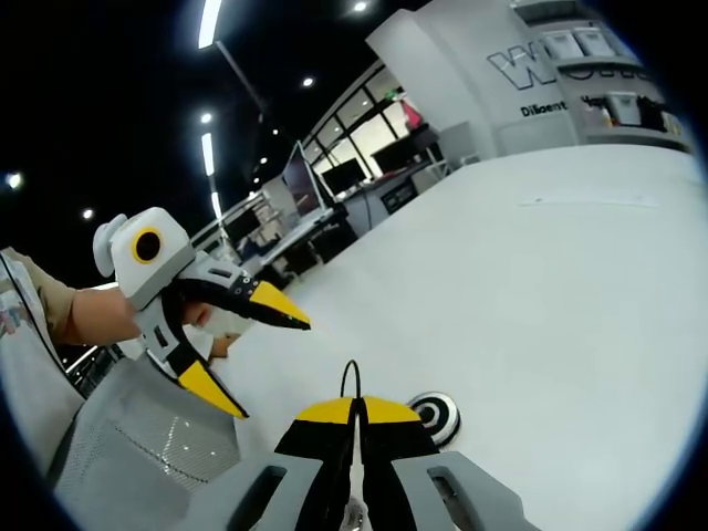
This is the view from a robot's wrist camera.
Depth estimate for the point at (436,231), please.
44.1cm.
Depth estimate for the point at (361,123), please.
310.4cm.
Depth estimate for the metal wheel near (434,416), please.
13.1cm.
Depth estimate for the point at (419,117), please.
190.1cm.
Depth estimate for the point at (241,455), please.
19.1cm.
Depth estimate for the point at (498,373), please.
14.8cm.
